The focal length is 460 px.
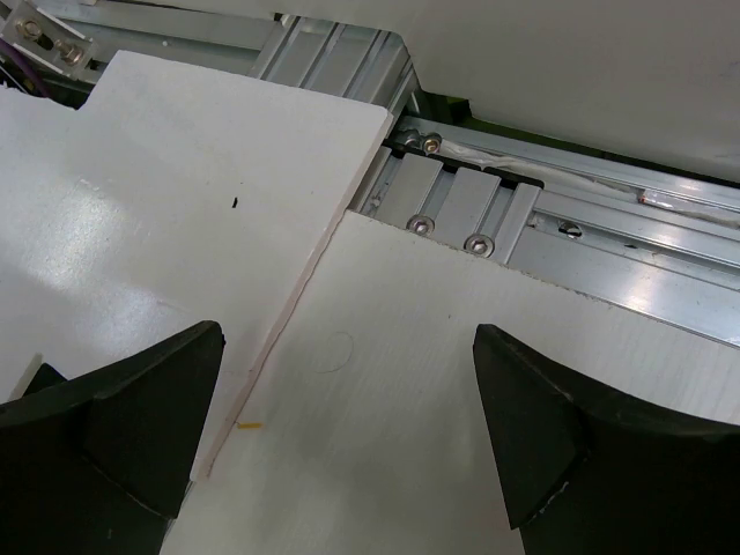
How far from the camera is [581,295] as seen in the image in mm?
170

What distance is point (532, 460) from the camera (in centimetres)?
9.8

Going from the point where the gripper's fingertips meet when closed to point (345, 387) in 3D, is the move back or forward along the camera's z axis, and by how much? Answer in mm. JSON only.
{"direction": "forward", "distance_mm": 38}

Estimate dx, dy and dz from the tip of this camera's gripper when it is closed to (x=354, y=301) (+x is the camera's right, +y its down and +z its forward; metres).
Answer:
(0.002, -0.008, 0.049)

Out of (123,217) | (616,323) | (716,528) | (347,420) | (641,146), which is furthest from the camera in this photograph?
(123,217)

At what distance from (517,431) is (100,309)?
22.2 centimetres

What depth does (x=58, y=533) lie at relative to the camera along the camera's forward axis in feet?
0.246

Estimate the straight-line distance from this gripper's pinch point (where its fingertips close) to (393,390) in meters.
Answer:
0.045

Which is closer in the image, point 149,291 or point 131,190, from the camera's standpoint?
point 149,291

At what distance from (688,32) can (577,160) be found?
0.077 metres

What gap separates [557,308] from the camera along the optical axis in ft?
0.559

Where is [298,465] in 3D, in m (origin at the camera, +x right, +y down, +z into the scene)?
(-0.025, 0.074, 0.183)

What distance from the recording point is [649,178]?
213 mm

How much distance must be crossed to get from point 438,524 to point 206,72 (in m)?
0.268

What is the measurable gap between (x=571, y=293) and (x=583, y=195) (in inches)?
2.40

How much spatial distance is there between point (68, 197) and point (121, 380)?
241 millimetres

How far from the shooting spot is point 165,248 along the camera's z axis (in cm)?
23.8

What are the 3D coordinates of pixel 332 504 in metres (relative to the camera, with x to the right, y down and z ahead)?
(-0.011, 0.086, 0.174)

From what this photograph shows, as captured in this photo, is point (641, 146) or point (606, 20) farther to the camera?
point (641, 146)

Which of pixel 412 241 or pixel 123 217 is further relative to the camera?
pixel 123 217

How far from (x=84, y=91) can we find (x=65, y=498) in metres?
0.341

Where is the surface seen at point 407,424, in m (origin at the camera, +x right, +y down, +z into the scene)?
(0.018, 0.055, 0.175)

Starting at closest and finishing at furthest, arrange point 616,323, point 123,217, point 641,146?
point 616,323 < point 641,146 < point 123,217

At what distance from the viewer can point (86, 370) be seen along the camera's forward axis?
0.231 meters

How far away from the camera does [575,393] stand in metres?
0.087

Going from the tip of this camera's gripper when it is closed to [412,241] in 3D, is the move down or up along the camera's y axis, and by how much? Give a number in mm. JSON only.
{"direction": "up", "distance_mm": 34}

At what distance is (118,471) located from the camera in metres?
0.089
